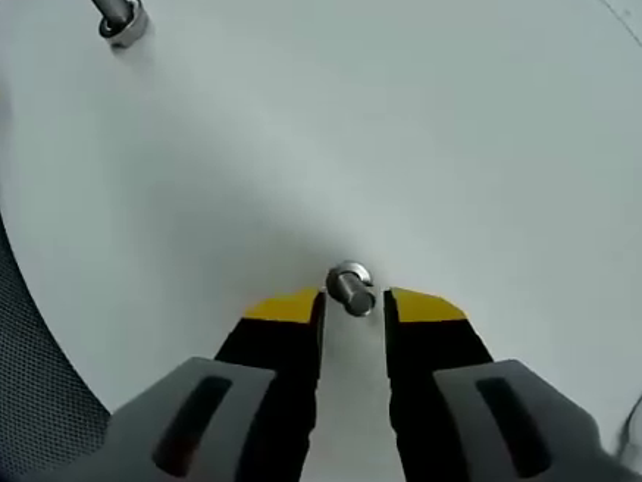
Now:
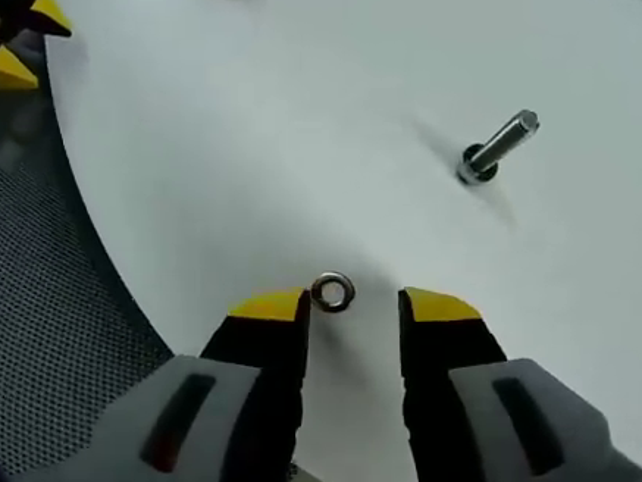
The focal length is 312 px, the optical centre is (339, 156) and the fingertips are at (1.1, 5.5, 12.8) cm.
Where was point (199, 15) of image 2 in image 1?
[94, 75]
